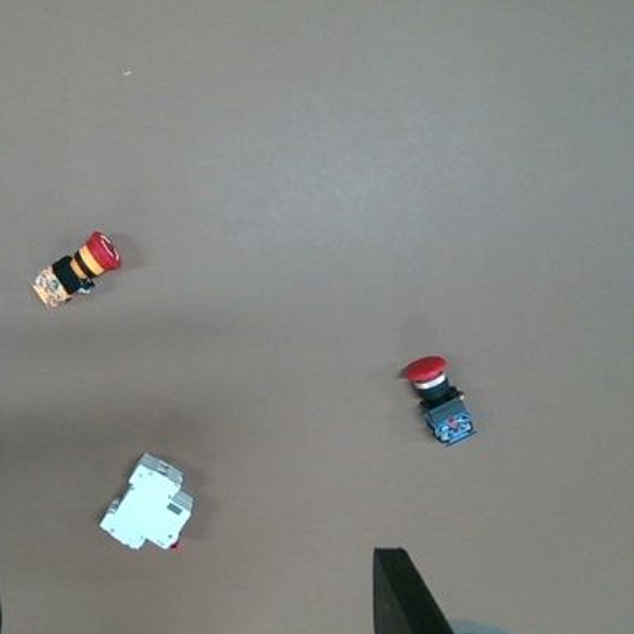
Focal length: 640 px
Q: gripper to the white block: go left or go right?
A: left
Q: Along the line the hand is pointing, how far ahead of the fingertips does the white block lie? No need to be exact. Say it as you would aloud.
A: forty-one centimetres
